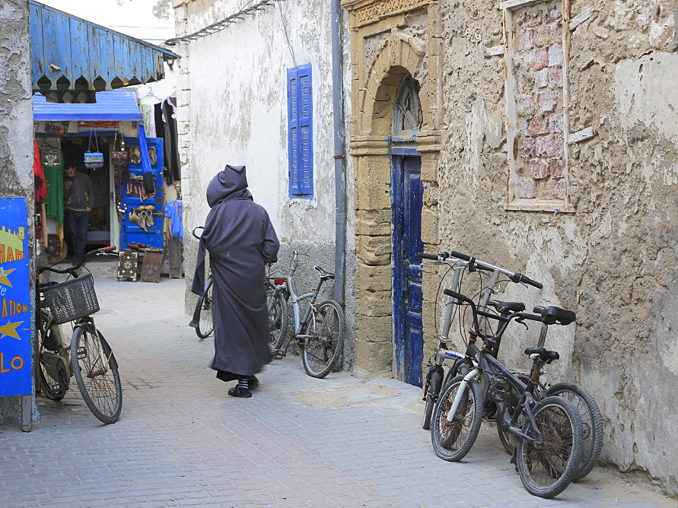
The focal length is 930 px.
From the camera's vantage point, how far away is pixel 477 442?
6328mm

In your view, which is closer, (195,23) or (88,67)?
(88,67)

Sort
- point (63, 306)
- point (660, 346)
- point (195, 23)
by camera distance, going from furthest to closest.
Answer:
point (195, 23) > point (63, 306) > point (660, 346)

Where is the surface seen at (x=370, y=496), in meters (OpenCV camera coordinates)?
(0.18, 1.36, 5.21)

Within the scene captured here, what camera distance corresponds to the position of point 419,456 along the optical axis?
19.7ft

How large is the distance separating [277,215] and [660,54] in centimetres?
616

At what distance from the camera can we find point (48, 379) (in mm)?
7493

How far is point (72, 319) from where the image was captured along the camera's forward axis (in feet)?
22.6

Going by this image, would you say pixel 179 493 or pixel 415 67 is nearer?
pixel 179 493

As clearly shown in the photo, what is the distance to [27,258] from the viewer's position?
6582 millimetres

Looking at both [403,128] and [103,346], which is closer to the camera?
[103,346]

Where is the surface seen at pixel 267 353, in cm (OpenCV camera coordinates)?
(-62, 86, 801)

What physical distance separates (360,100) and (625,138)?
3.62 meters

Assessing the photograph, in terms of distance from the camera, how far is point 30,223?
6.77 m

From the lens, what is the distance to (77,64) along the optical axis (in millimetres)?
8215

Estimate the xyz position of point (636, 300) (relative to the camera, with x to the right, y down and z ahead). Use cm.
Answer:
(169, 27, 527)

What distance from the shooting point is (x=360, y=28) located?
28.2 feet

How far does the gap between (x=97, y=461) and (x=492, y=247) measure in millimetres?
3067

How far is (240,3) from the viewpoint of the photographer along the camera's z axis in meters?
11.3

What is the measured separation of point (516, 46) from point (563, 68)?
0.62 m

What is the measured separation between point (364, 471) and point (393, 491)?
438 mm

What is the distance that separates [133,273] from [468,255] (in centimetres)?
1157

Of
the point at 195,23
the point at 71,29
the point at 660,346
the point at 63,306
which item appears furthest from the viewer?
the point at 195,23
